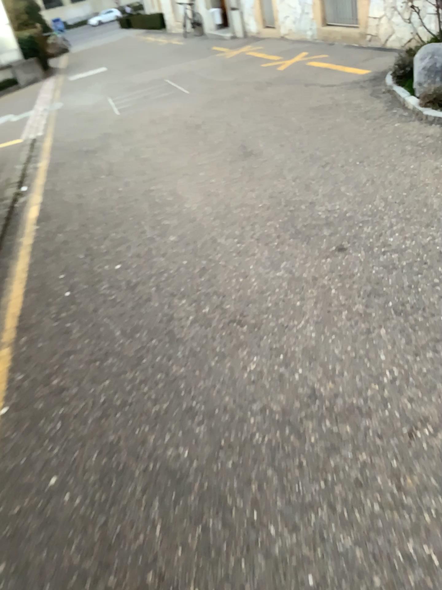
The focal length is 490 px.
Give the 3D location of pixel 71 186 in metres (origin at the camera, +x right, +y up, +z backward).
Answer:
(-1.46, 1.00, -4.86)

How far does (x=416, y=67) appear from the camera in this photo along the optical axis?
419cm

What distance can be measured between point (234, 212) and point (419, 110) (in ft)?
6.66

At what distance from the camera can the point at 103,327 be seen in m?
2.55

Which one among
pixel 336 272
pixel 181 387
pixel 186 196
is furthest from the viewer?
pixel 186 196

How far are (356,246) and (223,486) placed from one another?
151cm

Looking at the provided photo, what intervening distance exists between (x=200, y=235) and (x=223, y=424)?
5.36 ft

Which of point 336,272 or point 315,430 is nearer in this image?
point 315,430

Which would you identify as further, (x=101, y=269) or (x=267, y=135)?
(x=267, y=135)

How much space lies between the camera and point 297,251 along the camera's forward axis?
2697 millimetres

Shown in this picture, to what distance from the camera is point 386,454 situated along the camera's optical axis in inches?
59.8

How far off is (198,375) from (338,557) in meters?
0.92

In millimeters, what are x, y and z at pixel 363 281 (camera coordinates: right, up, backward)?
(675, 35, -2312)

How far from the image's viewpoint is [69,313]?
2.76 meters

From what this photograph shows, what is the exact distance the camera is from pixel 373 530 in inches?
52.4

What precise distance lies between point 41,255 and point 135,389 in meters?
1.93

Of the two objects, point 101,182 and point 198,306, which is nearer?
point 198,306

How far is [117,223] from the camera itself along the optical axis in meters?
3.75

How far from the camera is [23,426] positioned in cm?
204

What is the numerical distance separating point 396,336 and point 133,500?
3.75ft

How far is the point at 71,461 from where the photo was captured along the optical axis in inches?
71.5

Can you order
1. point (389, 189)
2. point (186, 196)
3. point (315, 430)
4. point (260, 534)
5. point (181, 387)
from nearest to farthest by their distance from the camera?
point (260, 534) → point (315, 430) → point (181, 387) → point (389, 189) → point (186, 196)

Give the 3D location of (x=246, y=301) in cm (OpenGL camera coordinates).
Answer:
(13, -6, -241)
